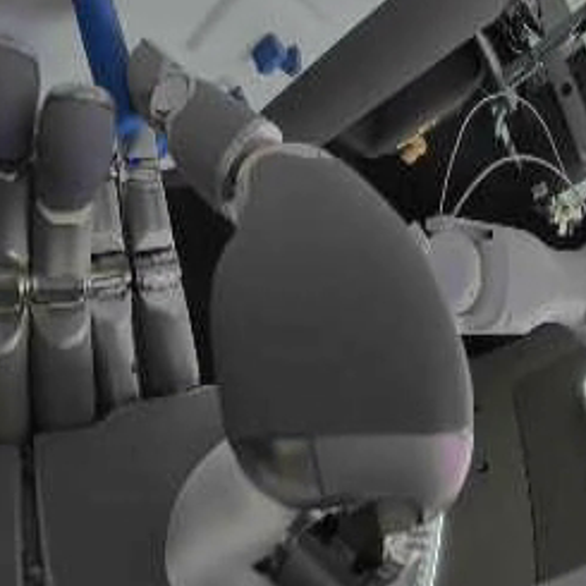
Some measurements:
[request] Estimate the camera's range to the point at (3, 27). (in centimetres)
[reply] Around 7.1 centimetres.
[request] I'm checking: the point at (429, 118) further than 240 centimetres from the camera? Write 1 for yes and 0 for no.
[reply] 0
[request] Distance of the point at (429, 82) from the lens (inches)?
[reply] Around 46.3 inches.
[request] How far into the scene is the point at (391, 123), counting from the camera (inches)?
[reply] Around 50.6 inches.
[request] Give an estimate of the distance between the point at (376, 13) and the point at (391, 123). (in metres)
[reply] Around 1.116 metres.
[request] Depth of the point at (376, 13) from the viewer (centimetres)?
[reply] Around 27.6 centimetres.
